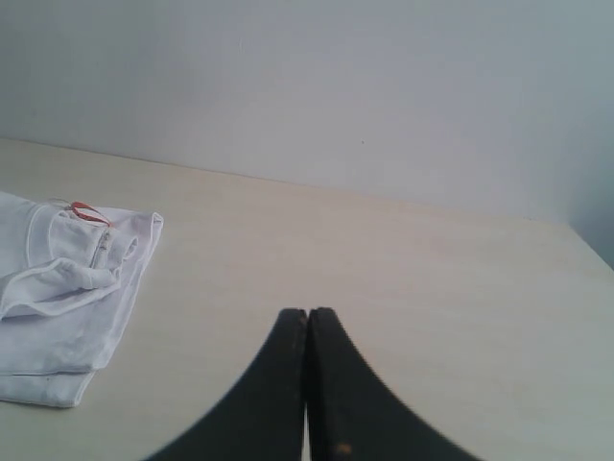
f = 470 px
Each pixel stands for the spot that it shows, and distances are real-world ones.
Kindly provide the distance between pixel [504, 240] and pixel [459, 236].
~6.4 cm

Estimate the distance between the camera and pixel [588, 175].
~66.1 cm

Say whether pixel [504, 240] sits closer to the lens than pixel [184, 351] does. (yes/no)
No

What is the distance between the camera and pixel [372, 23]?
~56.4 cm

